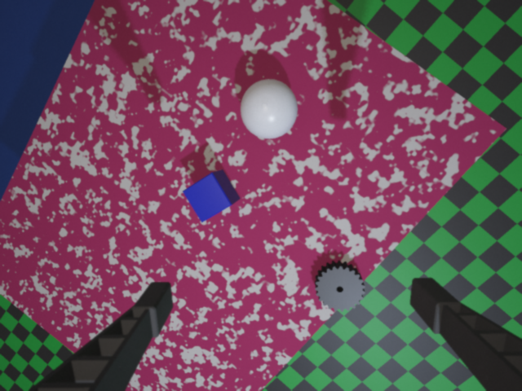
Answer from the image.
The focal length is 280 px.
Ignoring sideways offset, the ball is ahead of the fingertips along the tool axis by 85 mm.
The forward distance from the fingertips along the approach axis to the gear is 95 mm.
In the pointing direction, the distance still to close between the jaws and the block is 100 mm.
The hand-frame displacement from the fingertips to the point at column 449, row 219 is 135 mm right, 3 mm up and 101 mm forward.
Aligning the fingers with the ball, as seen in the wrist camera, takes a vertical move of 87 mm up.
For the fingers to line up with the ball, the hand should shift 10 mm left.
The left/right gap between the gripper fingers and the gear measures 51 mm right.
